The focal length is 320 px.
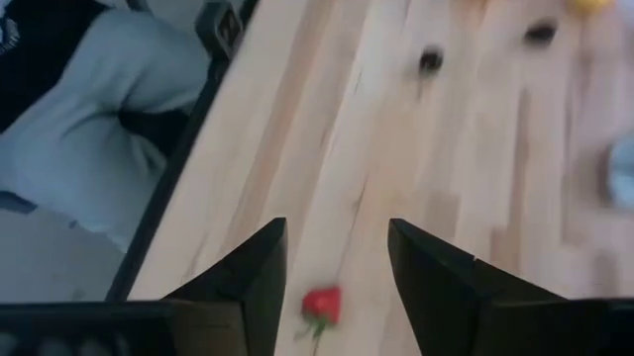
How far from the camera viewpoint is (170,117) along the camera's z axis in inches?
26.21

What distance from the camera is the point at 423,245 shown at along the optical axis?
83 mm

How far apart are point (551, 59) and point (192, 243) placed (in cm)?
42.0

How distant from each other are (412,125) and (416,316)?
27.0 centimetres

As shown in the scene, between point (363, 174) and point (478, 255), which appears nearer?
point (478, 255)

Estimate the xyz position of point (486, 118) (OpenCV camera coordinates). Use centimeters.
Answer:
(17.3, -5.9, 32.4)

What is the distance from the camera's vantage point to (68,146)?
544 mm

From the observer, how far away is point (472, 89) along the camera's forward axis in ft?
1.105

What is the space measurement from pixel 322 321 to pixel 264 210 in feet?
0.387

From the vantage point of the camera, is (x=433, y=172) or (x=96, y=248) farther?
(x=96, y=248)

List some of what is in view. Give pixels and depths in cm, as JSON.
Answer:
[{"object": "strawberry", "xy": [321, 304], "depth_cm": 28.1}]

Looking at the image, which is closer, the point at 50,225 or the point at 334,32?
the point at 334,32

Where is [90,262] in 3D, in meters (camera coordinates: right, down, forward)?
(-0.725, 0.277, 1.032)

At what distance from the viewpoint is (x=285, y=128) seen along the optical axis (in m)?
0.355

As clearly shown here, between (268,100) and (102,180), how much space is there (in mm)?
388

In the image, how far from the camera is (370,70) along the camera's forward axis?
35.9 centimetres

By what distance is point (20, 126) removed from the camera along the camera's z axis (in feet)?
1.739

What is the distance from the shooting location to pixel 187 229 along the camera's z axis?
1.073ft
